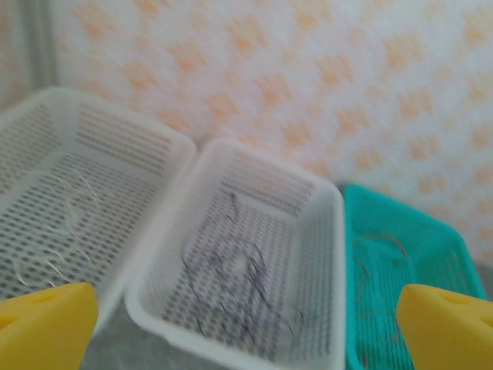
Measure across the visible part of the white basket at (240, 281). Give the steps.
Physical span ≈ 26.2 cm
Opposite edges: (162, 225), (344, 303)
Apparent span = √((344 - 162)² + (303 - 225)²) = 198 px
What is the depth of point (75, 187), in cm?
49.5
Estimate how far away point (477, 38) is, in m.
0.401
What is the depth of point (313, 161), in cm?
57.6
